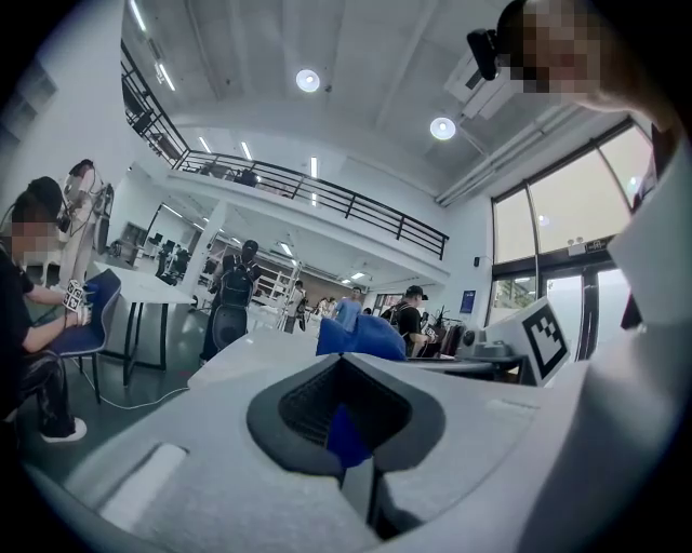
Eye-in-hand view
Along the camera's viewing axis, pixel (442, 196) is 3.86 m out.
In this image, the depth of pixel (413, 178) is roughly 3.99 m.
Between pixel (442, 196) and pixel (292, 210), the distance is 3.97 m.
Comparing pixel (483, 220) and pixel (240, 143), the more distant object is pixel (240, 143).
